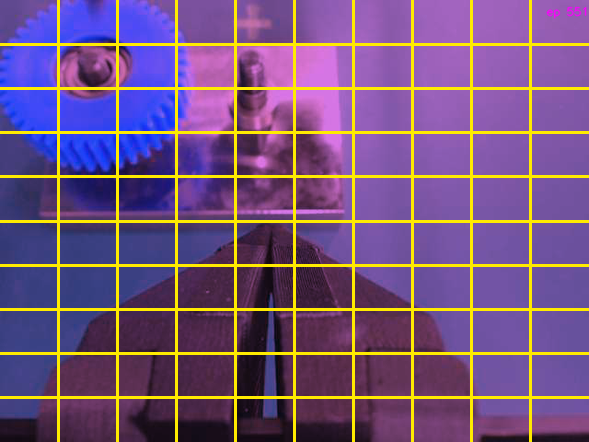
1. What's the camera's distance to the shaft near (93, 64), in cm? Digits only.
25.2
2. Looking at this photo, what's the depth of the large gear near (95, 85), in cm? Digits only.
26.2
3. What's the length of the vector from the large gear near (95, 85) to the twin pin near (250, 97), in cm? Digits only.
7.0
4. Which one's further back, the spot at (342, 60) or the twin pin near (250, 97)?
spot at (342, 60)
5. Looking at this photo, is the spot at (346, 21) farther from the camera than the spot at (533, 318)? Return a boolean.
True
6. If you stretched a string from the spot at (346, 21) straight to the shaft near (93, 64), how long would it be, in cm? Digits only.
17.3
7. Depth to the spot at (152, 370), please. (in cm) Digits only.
7.9
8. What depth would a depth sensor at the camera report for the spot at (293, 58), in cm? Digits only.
32.4
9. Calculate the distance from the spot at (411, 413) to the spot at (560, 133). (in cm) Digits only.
30.6
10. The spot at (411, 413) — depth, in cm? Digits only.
7.3
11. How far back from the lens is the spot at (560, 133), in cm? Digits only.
33.5
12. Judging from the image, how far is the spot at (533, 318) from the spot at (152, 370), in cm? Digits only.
25.9
